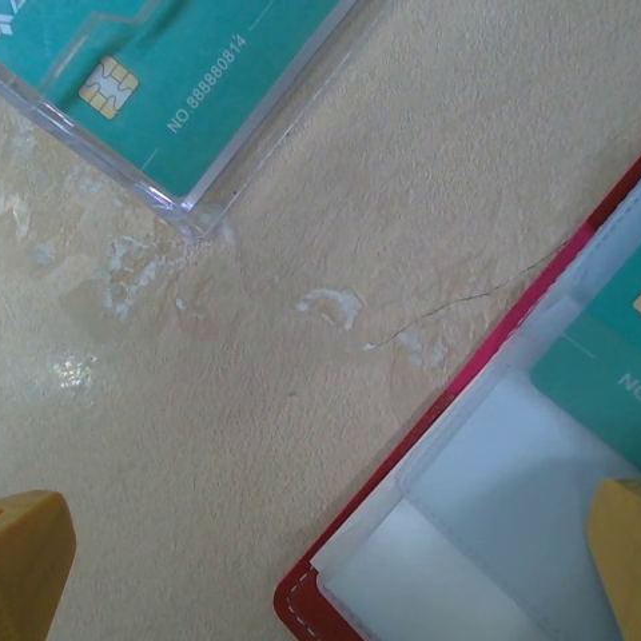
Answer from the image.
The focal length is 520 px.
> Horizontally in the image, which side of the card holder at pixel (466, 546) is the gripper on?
left
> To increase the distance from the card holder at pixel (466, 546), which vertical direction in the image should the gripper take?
up
